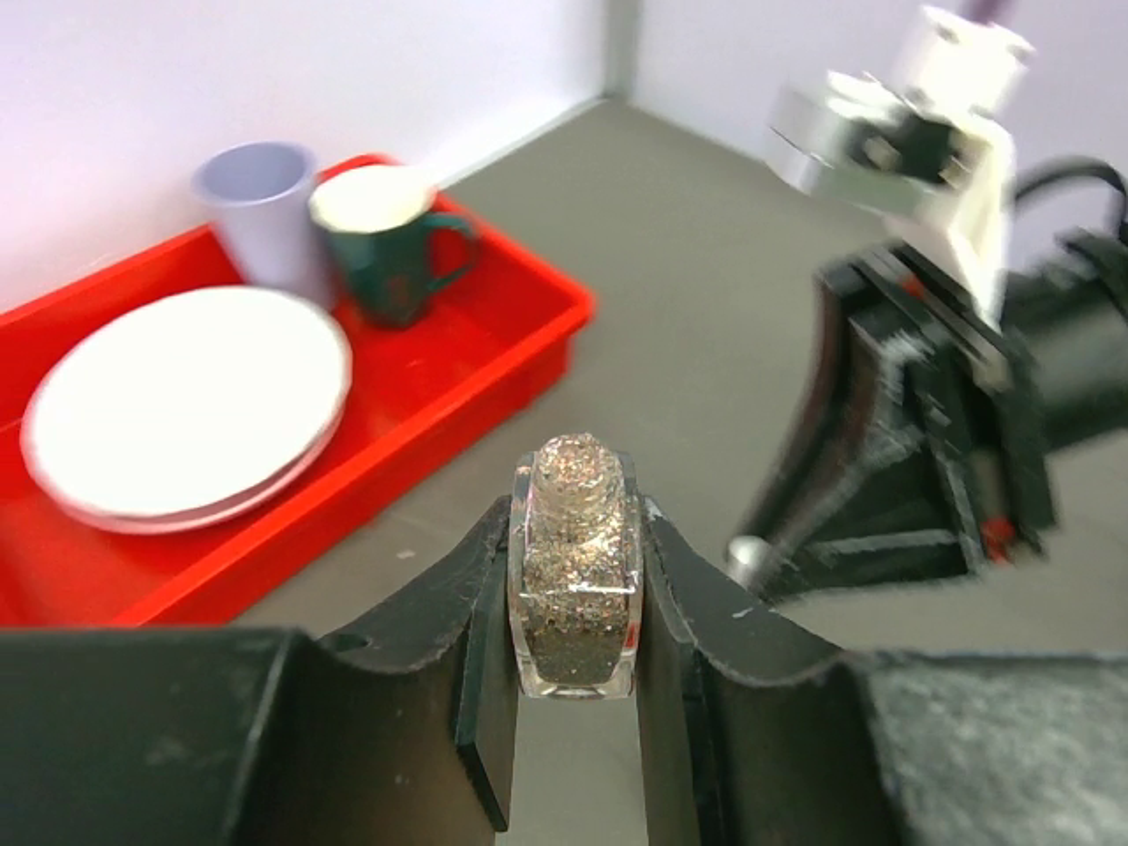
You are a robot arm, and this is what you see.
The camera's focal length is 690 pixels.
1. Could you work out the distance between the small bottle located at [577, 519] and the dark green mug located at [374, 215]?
459 mm
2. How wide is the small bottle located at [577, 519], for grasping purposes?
20 mm
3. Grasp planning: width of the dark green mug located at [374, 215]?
113 mm
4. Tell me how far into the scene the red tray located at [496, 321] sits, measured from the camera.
584 mm
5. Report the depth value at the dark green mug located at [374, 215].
504 mm
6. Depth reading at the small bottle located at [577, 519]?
103 mm
